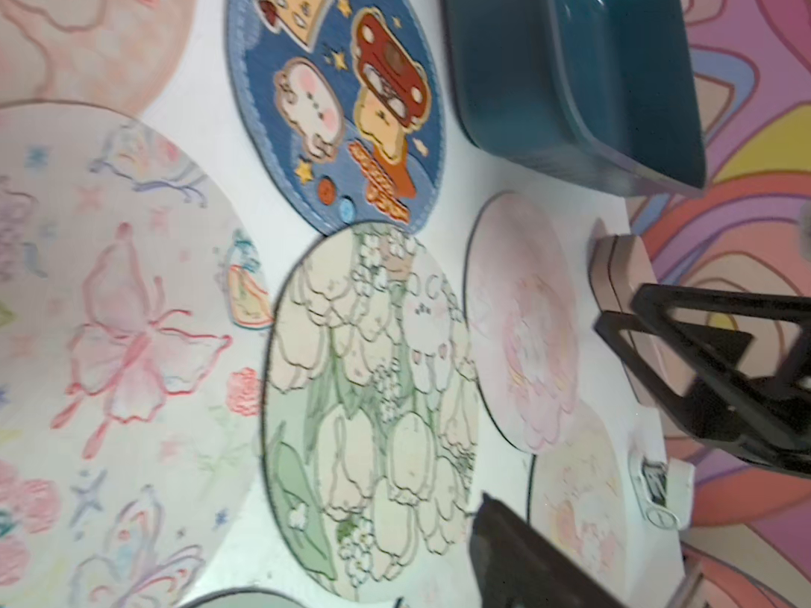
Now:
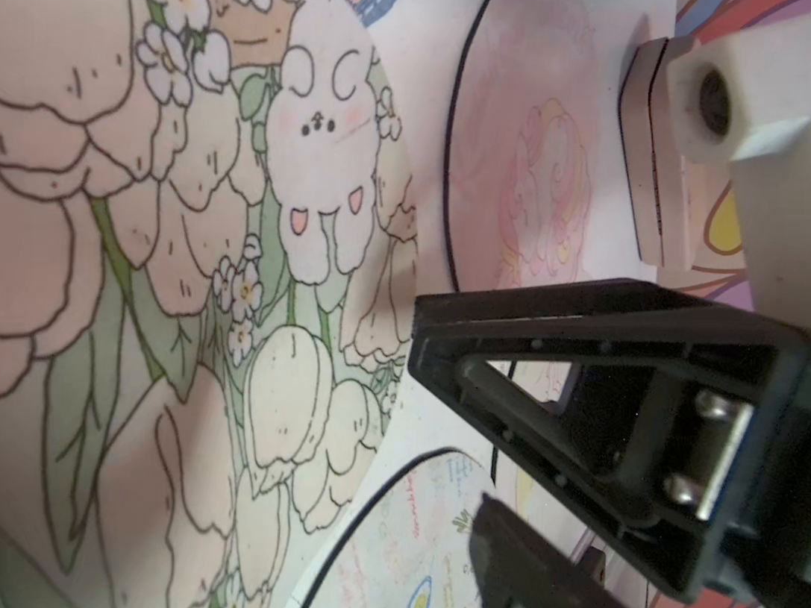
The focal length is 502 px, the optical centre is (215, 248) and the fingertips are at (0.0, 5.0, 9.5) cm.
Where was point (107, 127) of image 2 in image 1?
[338, 302]
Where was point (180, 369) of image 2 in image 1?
[350, 404]
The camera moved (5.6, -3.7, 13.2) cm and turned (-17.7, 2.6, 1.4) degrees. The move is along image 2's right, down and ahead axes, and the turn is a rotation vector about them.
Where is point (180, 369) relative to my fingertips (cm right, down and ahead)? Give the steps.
Match in image 1: (350, 404)
Lens distortion: small, but non-square pixels can throw off triangulation
Depth ≈ 11.8 cm
Right of the camera = (x - centre x) · depth / focal length = (180 - 215) · 11.8 / 502 = -0.8 cm
Down from the camera = (y - centre y) · depth / focal length = (369 - 248) · 11.8 / 502 = 2.8 cm
From the fingertips = (right, down, depth) - fingertips = (-0.8, 2.8, 11.8) - (0.0, 5.0, 9.5) = (-0.8, -2.2, 2.3) cm
Would closing now pinch that exact spot? no
